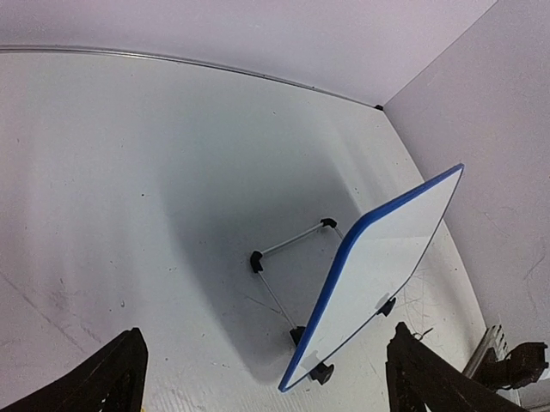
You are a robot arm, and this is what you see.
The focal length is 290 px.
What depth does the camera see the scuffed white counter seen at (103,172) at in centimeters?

approximately 29.1 cm

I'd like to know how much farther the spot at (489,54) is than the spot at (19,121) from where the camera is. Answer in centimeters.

approximately 30.8 cm

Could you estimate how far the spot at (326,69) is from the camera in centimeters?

approximately 64.1 cm

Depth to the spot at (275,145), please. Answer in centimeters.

approximately 46.6 cm

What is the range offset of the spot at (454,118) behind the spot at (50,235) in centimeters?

approximately 45.1 cm

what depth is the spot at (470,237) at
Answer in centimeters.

approximately 65.7 cm

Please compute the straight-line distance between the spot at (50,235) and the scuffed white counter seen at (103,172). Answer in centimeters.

approximately 9.5 cm

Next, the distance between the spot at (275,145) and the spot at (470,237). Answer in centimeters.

approximately 59.8 cm

